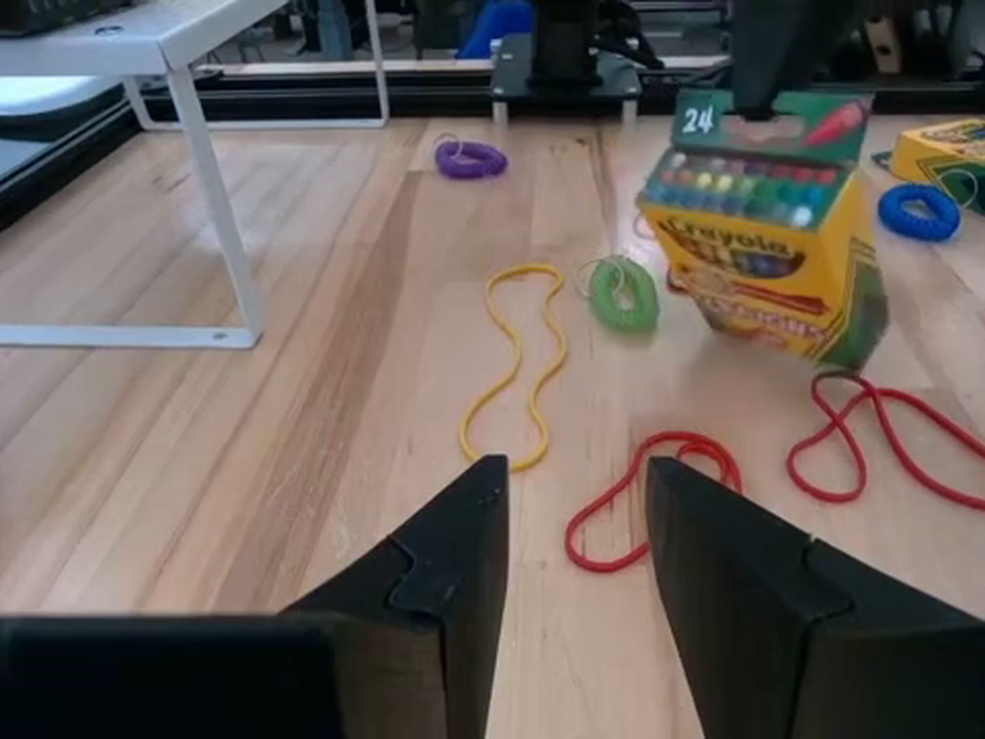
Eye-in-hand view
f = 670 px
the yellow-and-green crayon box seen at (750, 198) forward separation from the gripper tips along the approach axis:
13 cm
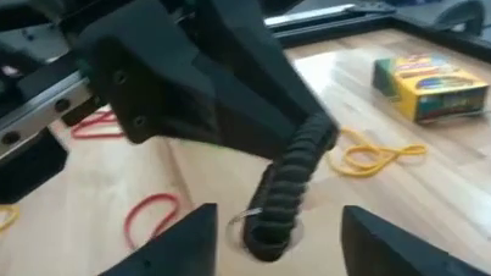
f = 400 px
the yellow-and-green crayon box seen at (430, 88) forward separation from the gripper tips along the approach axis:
27 cm
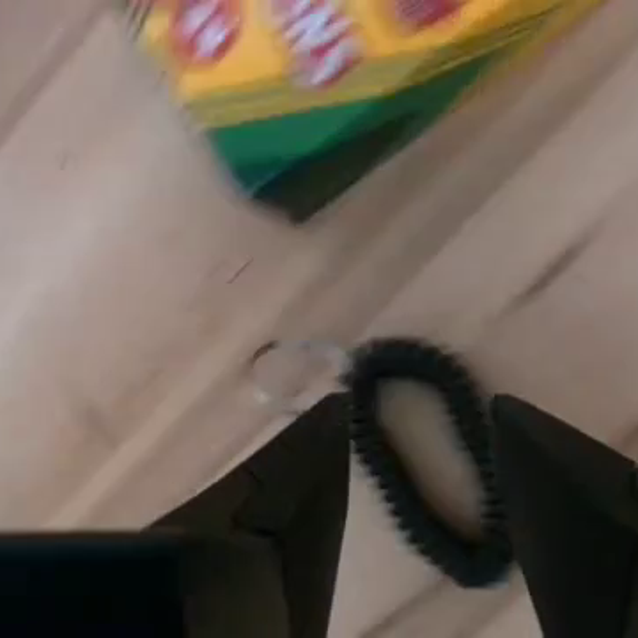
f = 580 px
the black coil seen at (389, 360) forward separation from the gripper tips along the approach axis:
3 cm
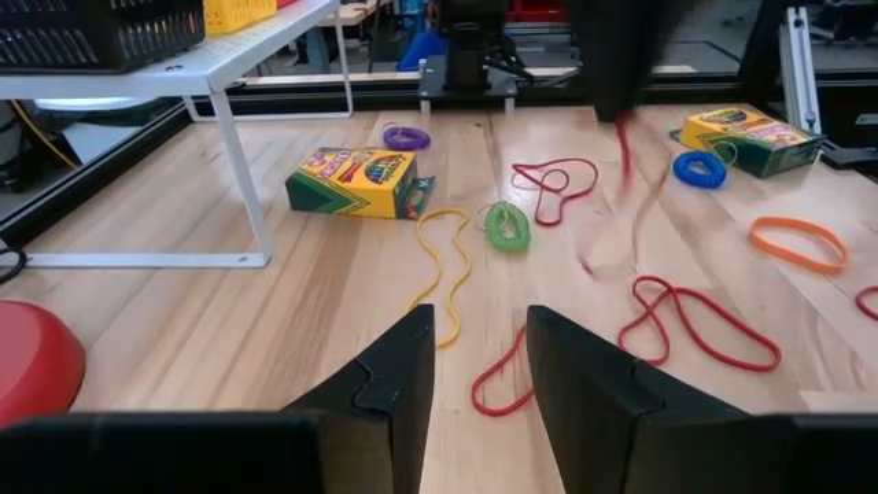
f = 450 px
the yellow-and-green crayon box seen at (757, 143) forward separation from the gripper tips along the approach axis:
32 cm
